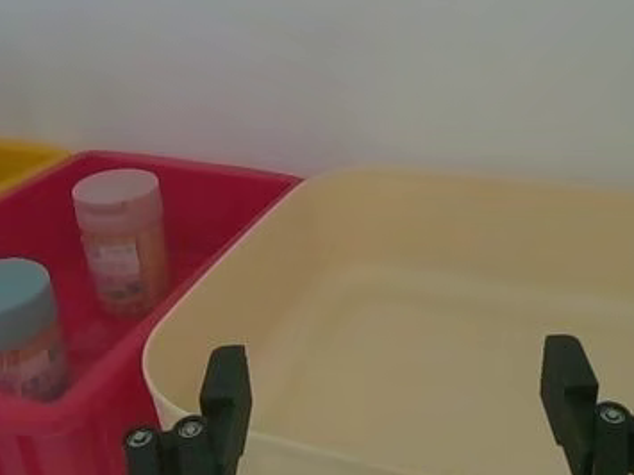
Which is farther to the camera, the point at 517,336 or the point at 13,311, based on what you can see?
the point at 517,336

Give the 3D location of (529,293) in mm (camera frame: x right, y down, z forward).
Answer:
(136, 36, 442)

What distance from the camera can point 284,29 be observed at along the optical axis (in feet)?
1.456

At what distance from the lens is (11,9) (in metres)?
0.514

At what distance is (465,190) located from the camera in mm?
431

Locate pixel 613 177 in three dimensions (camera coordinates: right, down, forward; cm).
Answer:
(17.5, -3.5, 40.1)

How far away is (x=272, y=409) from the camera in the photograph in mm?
374

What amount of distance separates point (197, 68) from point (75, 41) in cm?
9.7

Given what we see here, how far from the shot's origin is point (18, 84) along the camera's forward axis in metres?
0.541

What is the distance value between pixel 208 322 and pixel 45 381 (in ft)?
0.254

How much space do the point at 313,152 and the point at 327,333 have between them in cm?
12.6

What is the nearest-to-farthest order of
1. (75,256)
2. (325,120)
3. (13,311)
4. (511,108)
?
(13,311) → (511,108) → (325,120) → (75,256)

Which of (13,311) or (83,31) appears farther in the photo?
(83,31)

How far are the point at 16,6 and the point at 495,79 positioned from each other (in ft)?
1.134

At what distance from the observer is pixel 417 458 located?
1.118ft

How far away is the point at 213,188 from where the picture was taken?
480mm

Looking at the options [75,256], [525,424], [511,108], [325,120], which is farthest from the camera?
[75,256]

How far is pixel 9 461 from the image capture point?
0.294 metres

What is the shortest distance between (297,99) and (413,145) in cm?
8.4

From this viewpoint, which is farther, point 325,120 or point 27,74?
point 27,74

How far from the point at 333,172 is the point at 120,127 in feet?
0.583

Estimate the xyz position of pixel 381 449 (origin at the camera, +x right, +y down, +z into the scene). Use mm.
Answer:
(32, 103, 347)

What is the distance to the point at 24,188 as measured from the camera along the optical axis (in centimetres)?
46.2
